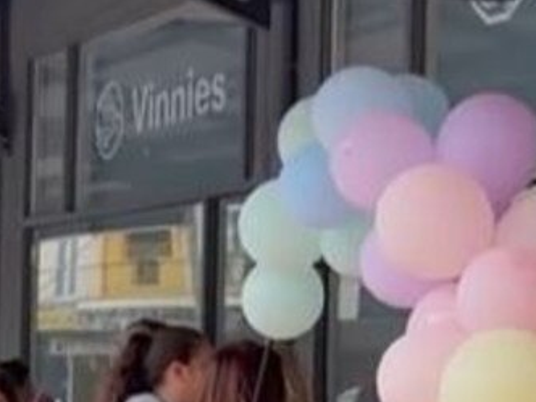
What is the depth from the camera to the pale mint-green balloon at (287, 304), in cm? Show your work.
Edges: (240, 303), (324, 303)
True size across the view: about 20.9 cm
Size in pixels = 324 - 240 = 84 px
Focal length: about 2320 px
Distance from the camera = focal length * true size / size in pixels = 2320 * 20.9 / 84 = 577.2 cm
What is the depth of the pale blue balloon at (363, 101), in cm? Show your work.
Edges: (311, 120), (399, 80)
True size across the view: about 22.2 cm
Size in pixels = sqrt((399 - 311)^2 + (120 - 80)^2) = 97 px
Distance from the camera = focal length * true size / size in pixels = 2320 * 22.2 / 97 = 531.0 cm
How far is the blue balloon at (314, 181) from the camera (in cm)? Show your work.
Edges: (296, 153), (337, 227)
True size across the view: about 20.0 cm
Size in pixels = sqrt((337 - 296)^2 + (227 - 153)^2) = 85 px
Distance from the camera = focal length * true size / size in pixels = 2320 * 20.0 / 85 = 545.9 cm
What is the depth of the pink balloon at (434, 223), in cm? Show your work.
Edges: (433, 161), (433, 286)
True size across the view: about 25.6 cm
Size in pixels = 286 - 161 = 125 px
Distance from the camera = focal length * true size / size in pixels = 2320 * 25.6 / 125 = 475.1 cm
